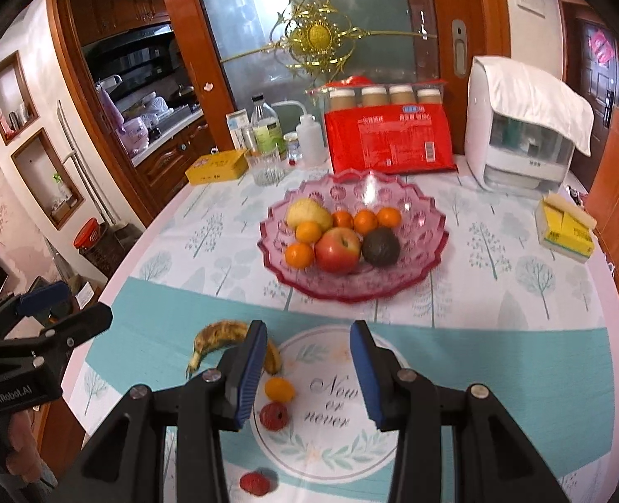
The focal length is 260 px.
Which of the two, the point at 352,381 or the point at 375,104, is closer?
the point at 352,381

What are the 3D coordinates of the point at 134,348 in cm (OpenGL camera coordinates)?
(-31.6, -17.2, -35.1)

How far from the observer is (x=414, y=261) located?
333 millimetres

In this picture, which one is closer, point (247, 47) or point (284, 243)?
point (284, 243)

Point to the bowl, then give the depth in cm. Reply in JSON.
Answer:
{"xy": [427, 241], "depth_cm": 33.8}

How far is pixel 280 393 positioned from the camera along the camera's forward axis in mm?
257

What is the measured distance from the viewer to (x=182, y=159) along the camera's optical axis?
4.970ft

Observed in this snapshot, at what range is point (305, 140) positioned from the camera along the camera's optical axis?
0.589 m

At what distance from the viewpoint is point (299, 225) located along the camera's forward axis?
374 millimetres

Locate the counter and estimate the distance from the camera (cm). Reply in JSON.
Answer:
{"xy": [514, 349], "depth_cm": 24.2}

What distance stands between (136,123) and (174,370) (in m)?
1.535

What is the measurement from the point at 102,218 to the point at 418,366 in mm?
1723

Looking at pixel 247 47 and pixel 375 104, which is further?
pixel 247 47

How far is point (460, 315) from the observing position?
0.300 m

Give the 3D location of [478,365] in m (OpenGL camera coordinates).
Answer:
(0.218, -0.143, -0.247)

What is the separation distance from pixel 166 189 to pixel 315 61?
4.232ft

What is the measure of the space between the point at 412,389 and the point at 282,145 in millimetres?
688

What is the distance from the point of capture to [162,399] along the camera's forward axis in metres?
0.064

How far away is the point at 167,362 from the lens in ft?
1.072
